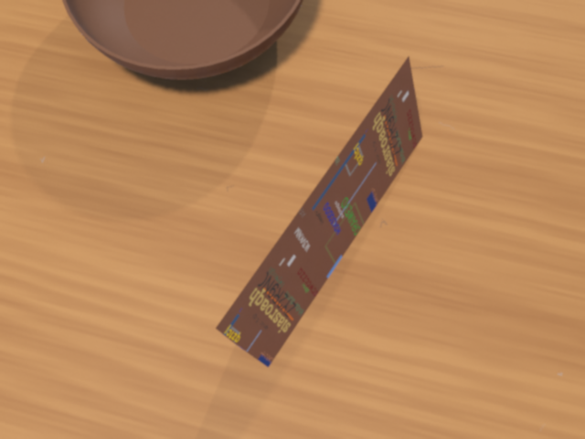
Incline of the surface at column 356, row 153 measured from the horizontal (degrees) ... 72°
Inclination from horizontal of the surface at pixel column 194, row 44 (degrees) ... 0°
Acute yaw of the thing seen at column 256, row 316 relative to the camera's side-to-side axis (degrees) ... 56°
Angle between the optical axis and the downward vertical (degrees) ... 18°
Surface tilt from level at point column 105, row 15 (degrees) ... 40°
